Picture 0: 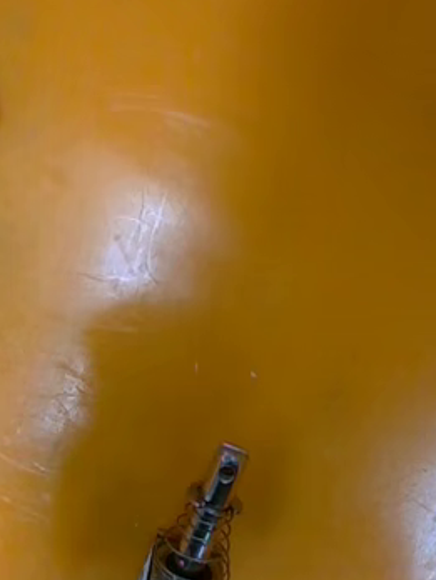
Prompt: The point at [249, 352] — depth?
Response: 0.112 metres.

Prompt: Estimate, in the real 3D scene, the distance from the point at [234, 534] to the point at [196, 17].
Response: 0.089 metres.

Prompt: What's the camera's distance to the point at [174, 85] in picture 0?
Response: 0.103 metres.

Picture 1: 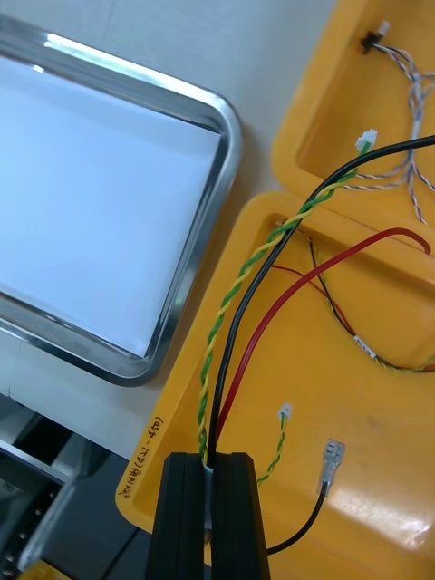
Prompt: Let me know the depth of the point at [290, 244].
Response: 0.296 metres.

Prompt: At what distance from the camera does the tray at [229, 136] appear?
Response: 0.261 metres.

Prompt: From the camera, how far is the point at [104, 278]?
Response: 0.336 metres.

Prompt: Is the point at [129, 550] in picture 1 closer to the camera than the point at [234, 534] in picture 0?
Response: No.

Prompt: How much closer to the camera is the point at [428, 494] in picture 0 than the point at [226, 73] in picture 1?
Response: 0.164 metres.

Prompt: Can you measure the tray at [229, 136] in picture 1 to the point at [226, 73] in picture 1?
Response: 0.064 metres.

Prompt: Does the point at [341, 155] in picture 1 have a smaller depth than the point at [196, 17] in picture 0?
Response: No.

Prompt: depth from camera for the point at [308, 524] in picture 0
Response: 0.119 metres.

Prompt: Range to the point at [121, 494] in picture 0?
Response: 0.119 metres.

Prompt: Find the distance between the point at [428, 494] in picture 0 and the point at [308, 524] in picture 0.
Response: 0.022 metres.

